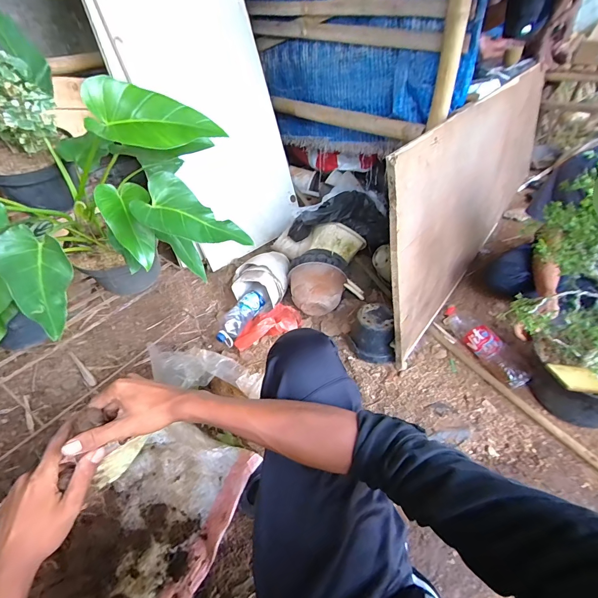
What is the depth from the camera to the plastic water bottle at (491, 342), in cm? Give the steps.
Edge pixels: (446, 308), (526, 384)
Actual size across the view ≈ 34.5 cm
Size in the image = √((526 − 446)² + (384 − 308)²) = 110 px
Focal length ≈ 340 px
Distance = focal length × actual size / size in the image = 340 × 34.5 / 110 = 106.6 cm
